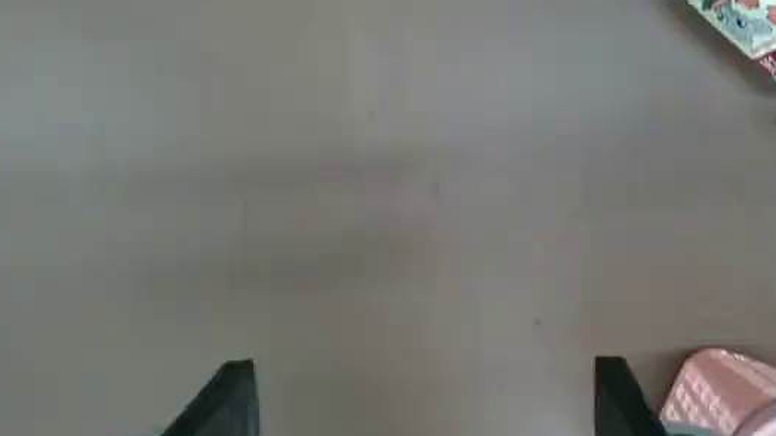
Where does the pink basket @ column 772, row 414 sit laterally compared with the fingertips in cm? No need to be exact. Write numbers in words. right twenty-five centimetres
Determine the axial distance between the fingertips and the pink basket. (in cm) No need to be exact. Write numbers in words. twenty-seven centimetres
